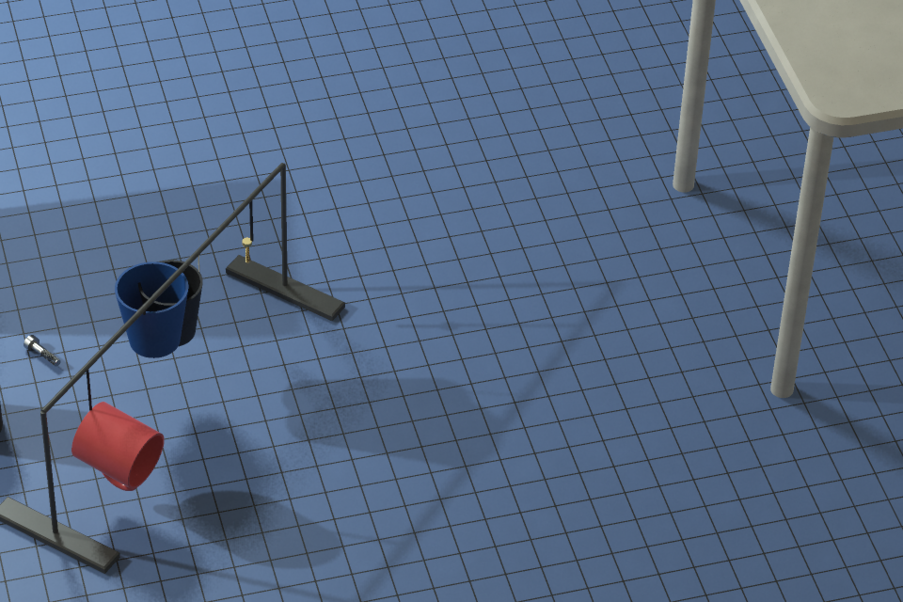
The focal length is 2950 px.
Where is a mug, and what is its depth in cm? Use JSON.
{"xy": [118, 446], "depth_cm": 334.5}
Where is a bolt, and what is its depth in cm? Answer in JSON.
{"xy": [35, 345], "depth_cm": 361.7}
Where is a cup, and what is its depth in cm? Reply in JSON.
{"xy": [152, 325], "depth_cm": 341.1}
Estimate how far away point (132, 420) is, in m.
3.37
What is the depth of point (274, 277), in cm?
371.5
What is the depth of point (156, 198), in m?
3.83
